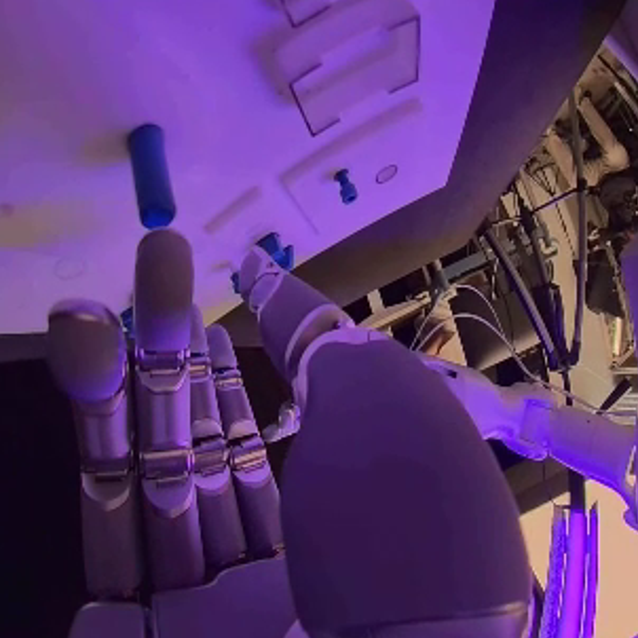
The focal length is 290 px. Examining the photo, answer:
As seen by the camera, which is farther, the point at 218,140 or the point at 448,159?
the point at 448,159

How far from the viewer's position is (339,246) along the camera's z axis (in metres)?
0.386

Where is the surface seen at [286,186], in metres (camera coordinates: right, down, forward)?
(-0.024, -0.082, 0.214)

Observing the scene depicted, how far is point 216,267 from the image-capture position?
0.880 ft

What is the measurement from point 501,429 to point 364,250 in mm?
355

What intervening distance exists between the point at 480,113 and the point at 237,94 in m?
0.215

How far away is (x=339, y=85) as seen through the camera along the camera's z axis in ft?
0.429

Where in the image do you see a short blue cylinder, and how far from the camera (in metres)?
[151,174], 0.103 metres

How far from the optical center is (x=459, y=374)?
41.9 centimetres

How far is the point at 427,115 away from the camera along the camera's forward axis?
0.653 feet

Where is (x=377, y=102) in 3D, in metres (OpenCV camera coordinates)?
(0.039, -0.115, 0.171)

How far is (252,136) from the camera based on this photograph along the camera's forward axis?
0.516 feet

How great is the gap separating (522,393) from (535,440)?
0.076m

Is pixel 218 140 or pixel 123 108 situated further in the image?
pixel 218 140

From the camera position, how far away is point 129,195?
0.142 metres

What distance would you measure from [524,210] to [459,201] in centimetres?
41.0

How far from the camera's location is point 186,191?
0.167 m

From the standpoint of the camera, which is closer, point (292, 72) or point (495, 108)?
point (292, 72)
